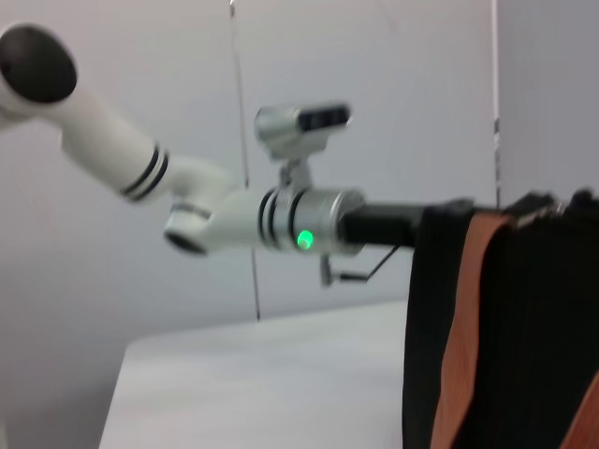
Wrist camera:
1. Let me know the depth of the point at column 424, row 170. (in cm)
Its depth is about 92.1 cm.
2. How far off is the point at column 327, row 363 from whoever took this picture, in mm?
The camera is 636 mm from the point at column 327, row 363.
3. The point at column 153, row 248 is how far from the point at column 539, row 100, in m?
Close to 0.618 m.
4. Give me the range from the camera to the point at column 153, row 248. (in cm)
It's about 84.8 cm away.
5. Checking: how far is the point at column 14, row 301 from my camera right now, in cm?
That's 81.6 cm.
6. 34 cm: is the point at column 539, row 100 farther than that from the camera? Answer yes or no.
yes
